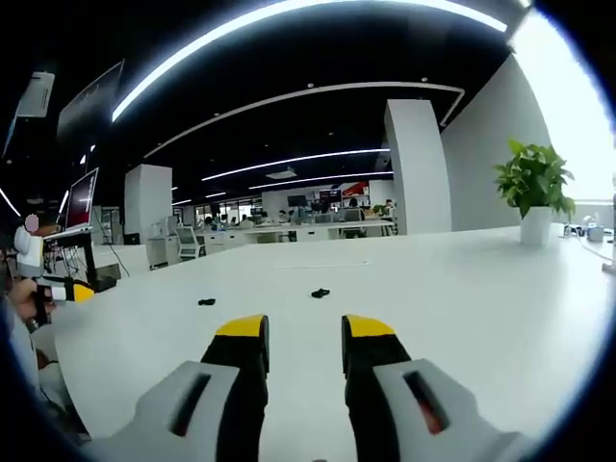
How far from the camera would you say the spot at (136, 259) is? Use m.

1.53 m

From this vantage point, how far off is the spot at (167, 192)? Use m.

4.47 m

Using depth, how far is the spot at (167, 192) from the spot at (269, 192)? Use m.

2.89 m

